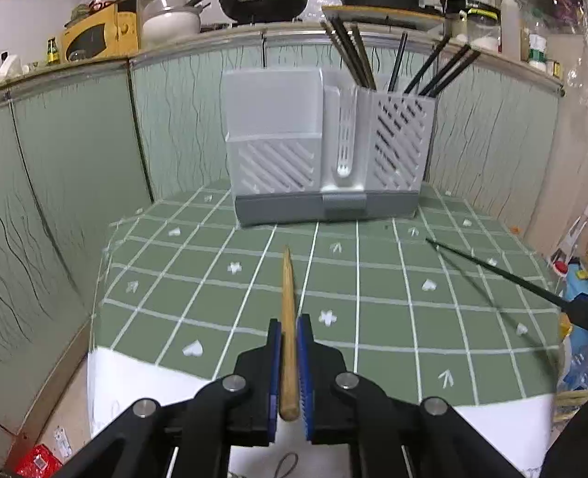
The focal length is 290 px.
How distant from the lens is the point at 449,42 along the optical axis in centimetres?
52.5

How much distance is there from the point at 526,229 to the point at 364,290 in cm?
88.5

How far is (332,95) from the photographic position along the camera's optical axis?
273 mm

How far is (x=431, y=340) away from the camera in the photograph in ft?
0.67

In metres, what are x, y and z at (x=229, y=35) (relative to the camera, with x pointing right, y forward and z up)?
(-0.169, 0.620, 0.560)

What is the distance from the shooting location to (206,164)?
85.1 cm

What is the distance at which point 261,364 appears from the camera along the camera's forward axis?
0.274 ft

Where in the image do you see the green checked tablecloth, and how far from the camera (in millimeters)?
(378, 284), 259 millimeters

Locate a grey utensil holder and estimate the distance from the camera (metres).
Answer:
(323, 149), 0.309 metres

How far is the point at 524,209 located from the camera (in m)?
0.71

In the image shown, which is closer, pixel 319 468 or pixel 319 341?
pixel 319 468

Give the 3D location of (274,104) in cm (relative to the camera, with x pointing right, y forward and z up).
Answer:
(-2.0, 28.7, 14.7)

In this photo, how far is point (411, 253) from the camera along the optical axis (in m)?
0.30

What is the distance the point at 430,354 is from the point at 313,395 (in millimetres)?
166

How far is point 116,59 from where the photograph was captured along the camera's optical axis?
62.5 centimetres

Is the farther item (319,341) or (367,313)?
(367,313)

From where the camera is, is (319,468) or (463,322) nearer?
(319,468)

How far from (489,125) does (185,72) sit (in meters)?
0.87

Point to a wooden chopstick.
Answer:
[287, 303]

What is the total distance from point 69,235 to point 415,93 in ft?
2.68
